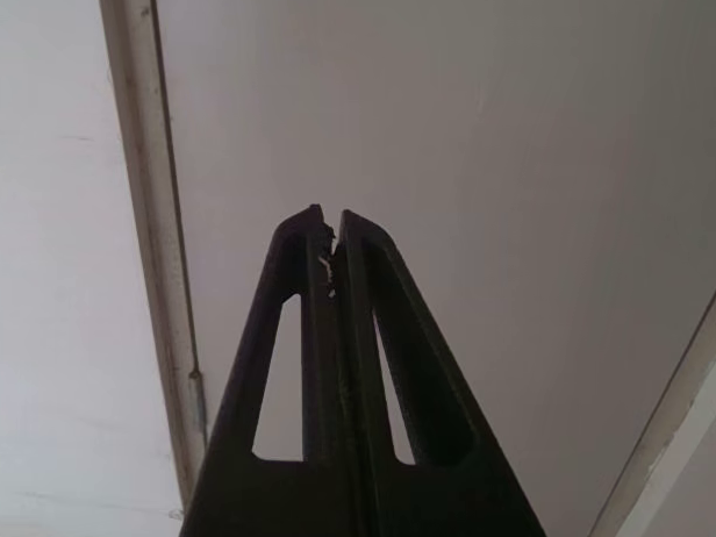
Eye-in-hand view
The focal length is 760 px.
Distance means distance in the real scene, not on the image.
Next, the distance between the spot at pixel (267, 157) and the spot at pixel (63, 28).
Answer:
approximately 19.7cm
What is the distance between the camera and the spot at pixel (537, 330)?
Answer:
approximately 77.2cm
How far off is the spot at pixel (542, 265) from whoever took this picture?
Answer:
approximately 71.7cm
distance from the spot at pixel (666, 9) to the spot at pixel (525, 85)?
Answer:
approximately 10.6cm
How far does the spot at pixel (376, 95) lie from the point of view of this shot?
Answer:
approximately 61.5cm
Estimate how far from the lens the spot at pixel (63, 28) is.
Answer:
approximately 55.3cm
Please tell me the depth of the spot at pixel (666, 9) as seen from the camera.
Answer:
approximately 56.5cm
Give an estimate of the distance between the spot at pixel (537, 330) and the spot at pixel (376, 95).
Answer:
approximately 30.0cm
